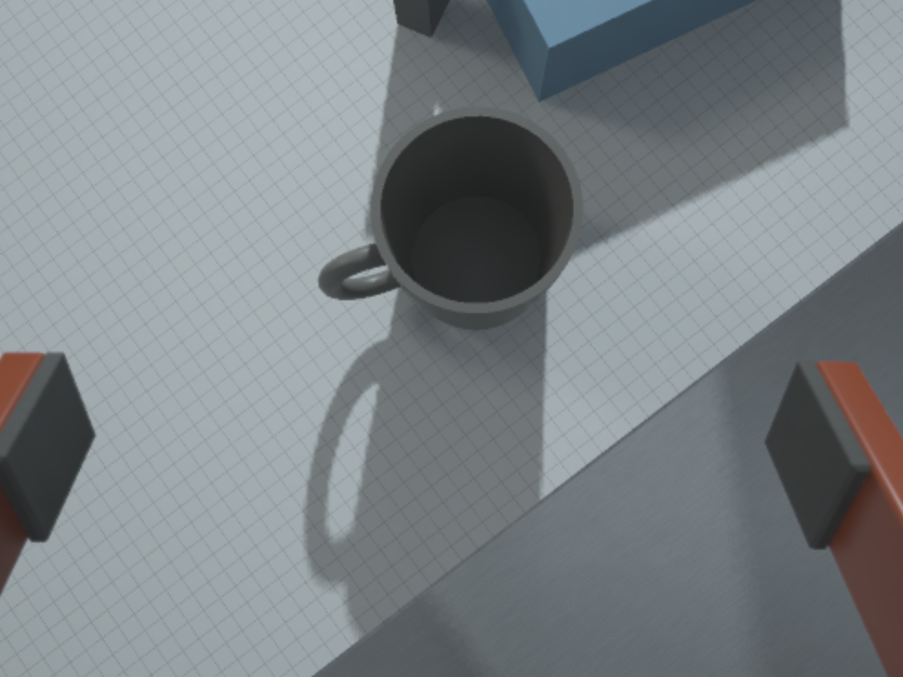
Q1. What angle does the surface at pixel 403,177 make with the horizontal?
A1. 87 deg.

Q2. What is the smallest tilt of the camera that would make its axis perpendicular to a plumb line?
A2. 81 deg.

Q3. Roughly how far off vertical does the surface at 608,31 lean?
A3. 1 deg.

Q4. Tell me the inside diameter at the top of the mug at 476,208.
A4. 3 inches.

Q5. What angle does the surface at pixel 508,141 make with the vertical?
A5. 3 deg.

